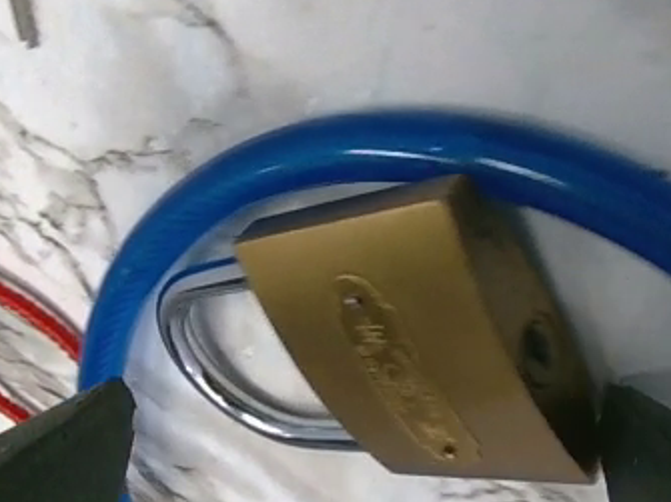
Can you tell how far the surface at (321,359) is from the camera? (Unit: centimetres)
15.1 centimetres
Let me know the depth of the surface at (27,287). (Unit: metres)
0.235 metres
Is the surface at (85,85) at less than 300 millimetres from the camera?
Yes
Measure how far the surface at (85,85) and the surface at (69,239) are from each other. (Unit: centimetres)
4.9 centimetres
